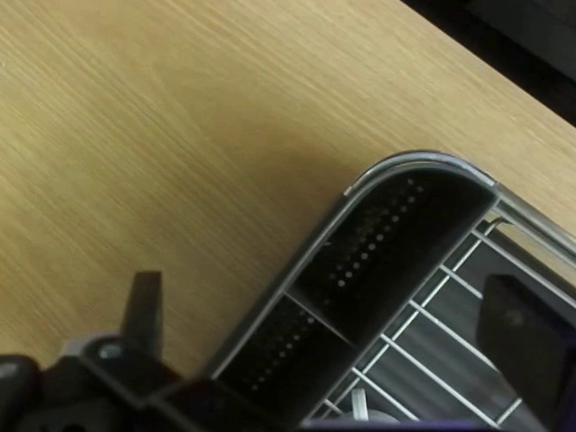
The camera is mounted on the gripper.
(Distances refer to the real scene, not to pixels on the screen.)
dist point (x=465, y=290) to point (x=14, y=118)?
~376 millimetres
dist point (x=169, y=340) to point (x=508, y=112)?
~309 millimetres
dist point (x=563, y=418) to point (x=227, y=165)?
~382 millimetres
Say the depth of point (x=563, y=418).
95 millimetres, roughly.
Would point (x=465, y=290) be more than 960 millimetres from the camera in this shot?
no
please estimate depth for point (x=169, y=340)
The camera is 471 millimetres from point (x=169, y=340).
